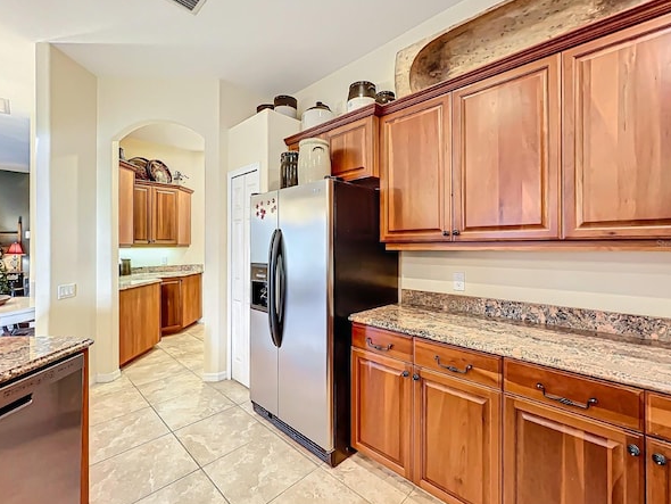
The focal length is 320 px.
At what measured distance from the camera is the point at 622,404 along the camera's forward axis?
3.83ft

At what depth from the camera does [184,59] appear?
115 inches

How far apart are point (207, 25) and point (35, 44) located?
5.05 ft

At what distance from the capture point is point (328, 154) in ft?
7.95

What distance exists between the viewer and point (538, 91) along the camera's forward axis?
1583 mm

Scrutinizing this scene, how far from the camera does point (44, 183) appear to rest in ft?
9.06

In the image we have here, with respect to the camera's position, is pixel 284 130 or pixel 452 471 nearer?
pixel 452 471

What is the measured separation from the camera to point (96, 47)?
2733mm

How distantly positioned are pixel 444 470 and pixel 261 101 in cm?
374

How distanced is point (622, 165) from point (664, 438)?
1.05 m

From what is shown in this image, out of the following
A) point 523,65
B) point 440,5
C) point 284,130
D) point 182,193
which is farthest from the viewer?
point 182,193

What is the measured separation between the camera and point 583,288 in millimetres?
1739

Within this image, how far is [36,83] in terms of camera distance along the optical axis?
2739 millimetres

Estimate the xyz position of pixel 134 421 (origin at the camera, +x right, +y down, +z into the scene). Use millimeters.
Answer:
(-1585, 1335, 2614)

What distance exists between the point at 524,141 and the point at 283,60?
7.56 ft

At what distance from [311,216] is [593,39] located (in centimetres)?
167

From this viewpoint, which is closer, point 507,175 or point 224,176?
point 507,175

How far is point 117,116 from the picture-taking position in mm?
3271

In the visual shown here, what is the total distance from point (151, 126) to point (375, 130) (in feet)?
12.0

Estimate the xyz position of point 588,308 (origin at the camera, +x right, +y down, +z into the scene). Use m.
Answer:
(1.36, 0.30, 1.72)

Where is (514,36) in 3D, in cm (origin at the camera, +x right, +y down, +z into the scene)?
(114, -137, 201)

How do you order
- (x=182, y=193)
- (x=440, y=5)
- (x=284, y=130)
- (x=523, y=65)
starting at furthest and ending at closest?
(x=182, y=193) → (x=284, y=130) → (x=440, y=5) → (x=523, y=65)

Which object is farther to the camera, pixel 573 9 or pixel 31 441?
pixel 573 9
